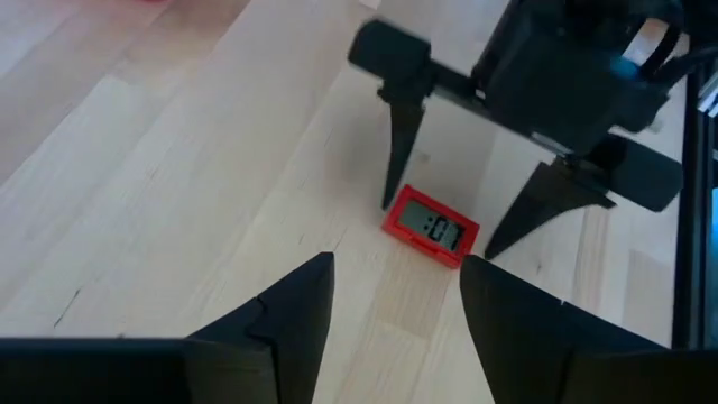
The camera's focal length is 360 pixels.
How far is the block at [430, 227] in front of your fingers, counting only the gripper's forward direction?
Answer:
In the pointing direction, the distance still to close between the jaws and the block at [430, 227] is 13.9 centimeters.
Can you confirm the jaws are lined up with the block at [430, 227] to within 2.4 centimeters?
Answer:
nope
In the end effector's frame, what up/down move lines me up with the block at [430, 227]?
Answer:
For the arm to point straight at the block at [430, 227], its up/down shift in gripper coordinates is 4.6 centimeters down.
